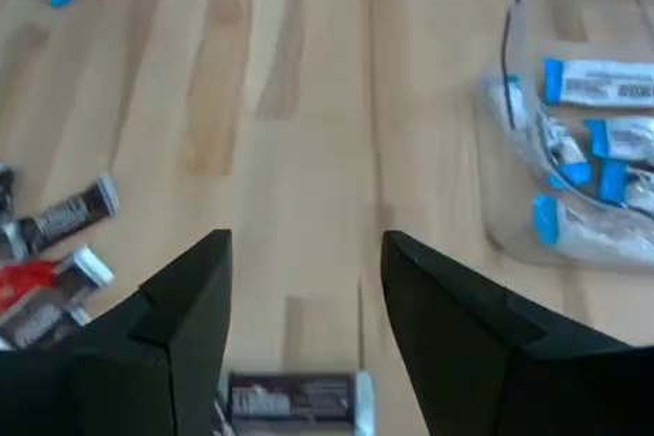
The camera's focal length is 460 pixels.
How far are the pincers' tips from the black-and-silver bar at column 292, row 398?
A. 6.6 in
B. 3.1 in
A
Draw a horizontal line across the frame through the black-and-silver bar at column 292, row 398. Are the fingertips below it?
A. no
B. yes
A
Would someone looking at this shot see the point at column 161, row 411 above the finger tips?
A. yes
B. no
B
